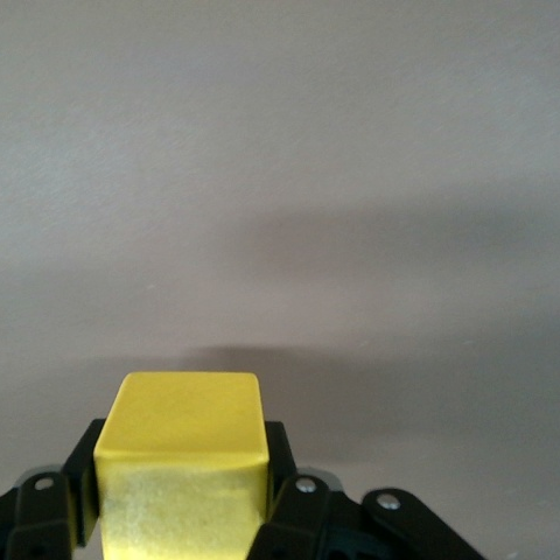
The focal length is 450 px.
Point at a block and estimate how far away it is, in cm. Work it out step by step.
Position in the image: (183, 456)
Opposite edges: (95, 465), (267, 465)
Size in pixels = 267 − 95 = 172 px
Actual size ≈ 4.7 cm
Depth = focal length × actual size ÷ size in pixels = 450 × 4.7 ÷ 172 = 12.3 cm
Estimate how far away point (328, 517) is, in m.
0.103
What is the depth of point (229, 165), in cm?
19.8
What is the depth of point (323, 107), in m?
0.190
